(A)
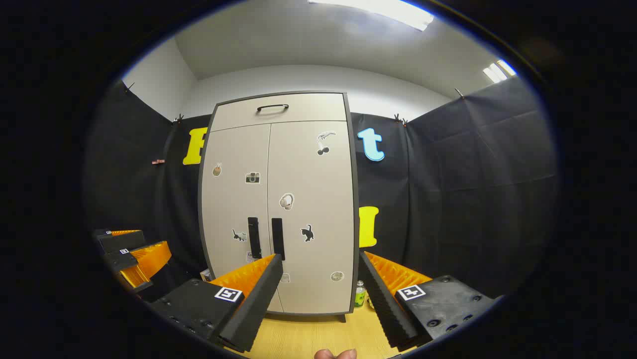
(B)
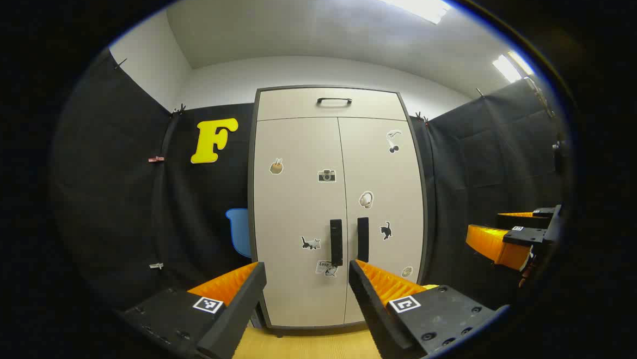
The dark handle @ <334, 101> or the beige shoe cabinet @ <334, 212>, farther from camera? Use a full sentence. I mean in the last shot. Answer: Looking at the dark handle @ <334, 101> and the beige shoe cabinet @ <334, 212>, the one further back is the dark handle.
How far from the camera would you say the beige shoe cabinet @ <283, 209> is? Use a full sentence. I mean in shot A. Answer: The distance from the camera to the beige shoe cabinet @ <283, 209> is 18.9 inches.
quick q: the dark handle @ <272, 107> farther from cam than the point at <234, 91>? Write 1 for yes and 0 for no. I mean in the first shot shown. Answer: 0
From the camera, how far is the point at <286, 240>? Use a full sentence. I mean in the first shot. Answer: Seen from the camera, the point at <286, 240> lies at a depth of 18.4 inches.
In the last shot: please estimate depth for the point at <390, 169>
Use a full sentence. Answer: Judging by eye, the point at <390, 169> is 19.2 inches from the camera.
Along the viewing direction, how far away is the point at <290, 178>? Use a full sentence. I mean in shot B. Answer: The range from the camera to the point at <290, 178> is 18.3 inches.
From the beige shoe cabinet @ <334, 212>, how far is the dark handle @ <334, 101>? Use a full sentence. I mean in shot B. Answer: The Euclidean distance from the beige shoe cabinet @ <334, 212> to the dark handle @ <334, 101> measures 16.2 inches.
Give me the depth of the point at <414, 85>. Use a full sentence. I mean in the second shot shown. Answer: The estimated depth of the point at <414, 85> from the camera is 67.9 inches.
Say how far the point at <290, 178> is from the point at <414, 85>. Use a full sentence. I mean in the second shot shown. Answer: In the real scene, the point at <290, 178> and the point at <414, 85> are separated by 91.3 inches, point to point.
